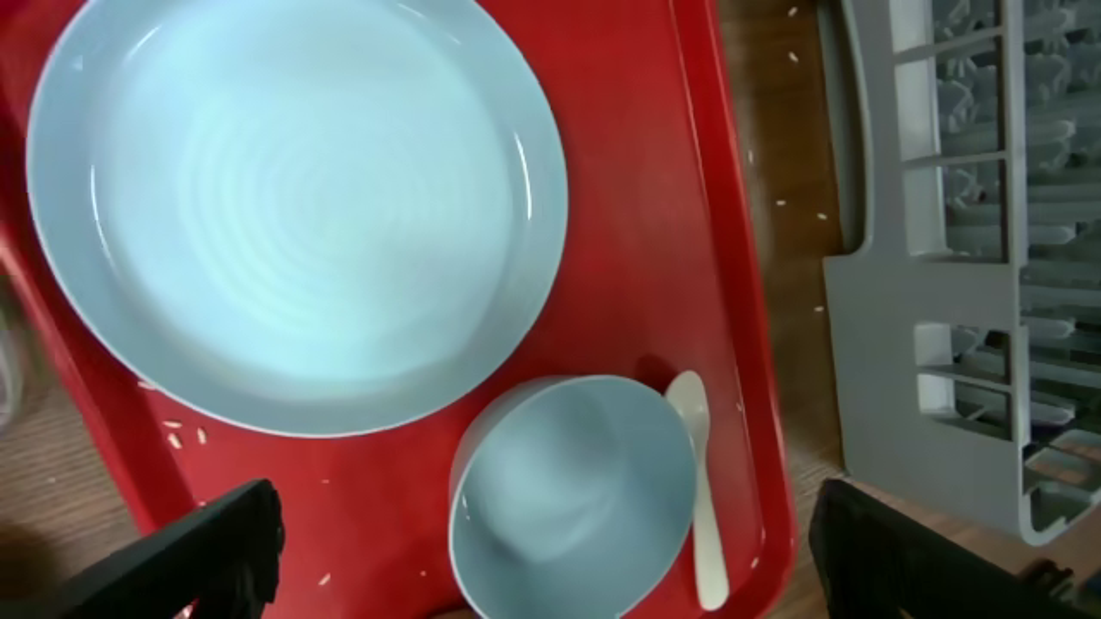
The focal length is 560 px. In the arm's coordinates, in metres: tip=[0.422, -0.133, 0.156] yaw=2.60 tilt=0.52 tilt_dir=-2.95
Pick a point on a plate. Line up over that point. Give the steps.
Plate: pixel (293, 207)
Where the gripper would land: (402, 347)
Error right in the image: about -0.042 m
Error up in the image: about 0.059 m
Image right, in the arm's axes = (cos(yaw), sin(yaw)) = (cos(2.60), sin(2.60)) = (-0.857, 0.516)
Image up, in the arm's axes = (-sin(yaw), cos(yaw)) = (-0.516, -0.857)
Move = error right * image right + error up * image up = -0.042 * (-0.857, 0.516) + 0.059 * (-0.516, -0.857) = (0.006, -0.072) m
Goal = tip + move = (0.422, -0.133) + (0.006, -0.072) = (0.428, -0.205) m
Length of the move = sqrt(0.006^2 + (-0.072)^2) = 0.072 m
Already lined up (within 0.02 m)? 0.072 >= 0.02, so no
